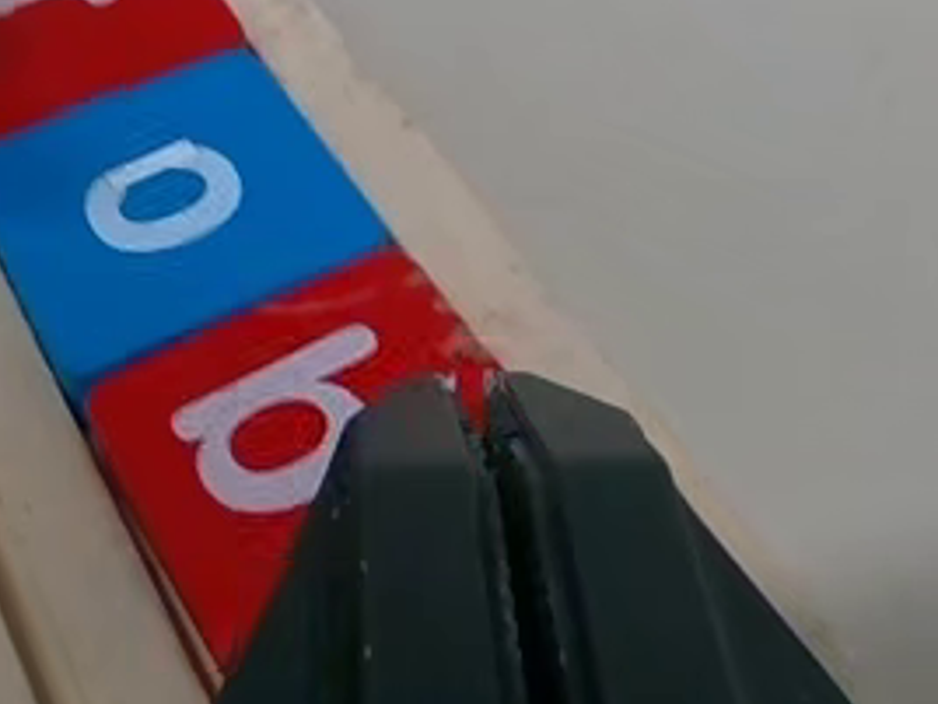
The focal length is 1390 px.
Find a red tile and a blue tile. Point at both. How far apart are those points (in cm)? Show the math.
Red tile: at (57, 15), depth: about 14.3 cm
Blue tile: at (176, 201), depth: about 12.4 cm
Gap in the image plane: about 2.5 cm
Depth gap = 14.3 - 12.4 = 1.9 cm
Straight-line distance = sqrt(gap in the image plane^2 + depth gap^2) = sqrt(2.5^2 + 1.9^2) = 3.1 cm
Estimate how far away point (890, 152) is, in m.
0.136
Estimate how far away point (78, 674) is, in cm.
10.3
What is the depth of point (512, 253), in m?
0.133
